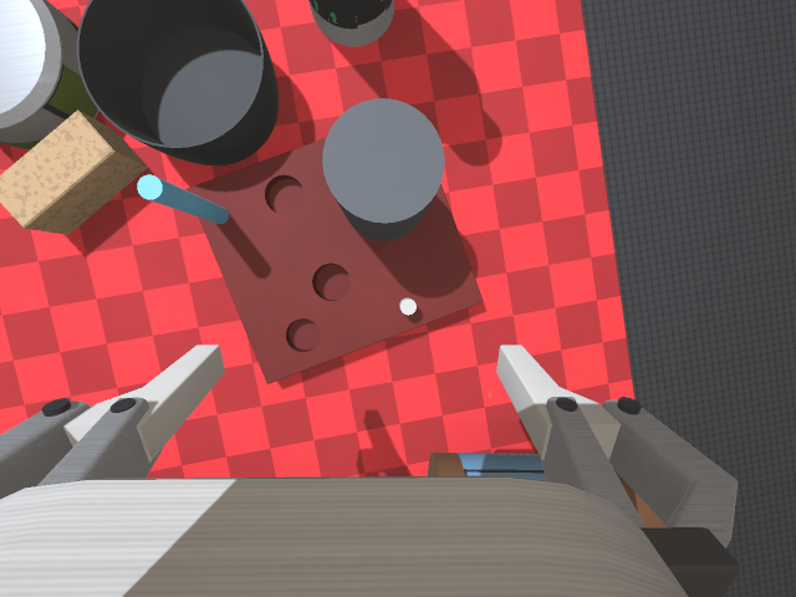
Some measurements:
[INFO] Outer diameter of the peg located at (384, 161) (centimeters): 5
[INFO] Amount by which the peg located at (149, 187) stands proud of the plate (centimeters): 6
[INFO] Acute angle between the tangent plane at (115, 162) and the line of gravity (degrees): 0
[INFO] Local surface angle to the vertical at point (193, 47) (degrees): 90
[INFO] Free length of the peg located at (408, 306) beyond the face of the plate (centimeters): 1
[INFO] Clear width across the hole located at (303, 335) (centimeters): 2
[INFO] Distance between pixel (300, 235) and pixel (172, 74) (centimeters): 13
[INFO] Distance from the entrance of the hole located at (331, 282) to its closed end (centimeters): 1
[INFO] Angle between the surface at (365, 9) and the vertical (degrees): 0
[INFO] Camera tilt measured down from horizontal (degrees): 86
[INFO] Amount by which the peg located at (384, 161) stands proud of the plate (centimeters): 6
